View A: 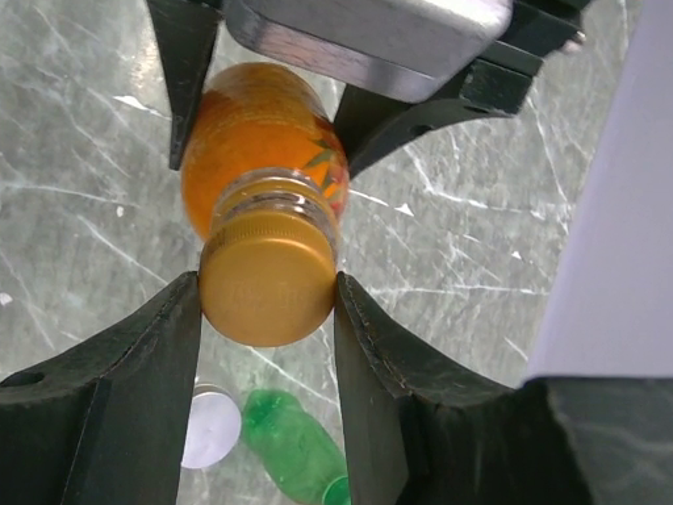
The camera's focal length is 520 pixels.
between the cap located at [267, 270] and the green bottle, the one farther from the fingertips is the green bottle.
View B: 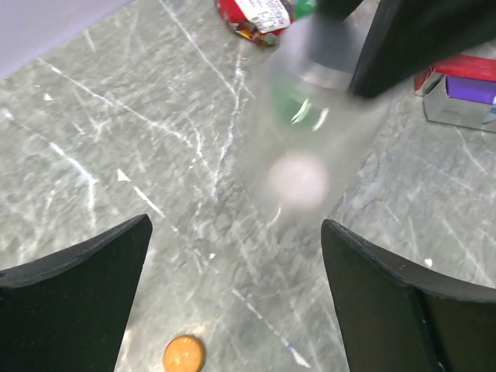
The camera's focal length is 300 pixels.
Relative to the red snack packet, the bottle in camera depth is closer.
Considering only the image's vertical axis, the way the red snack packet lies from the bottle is up.
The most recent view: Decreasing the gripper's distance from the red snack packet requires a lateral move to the right.
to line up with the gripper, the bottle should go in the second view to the left.
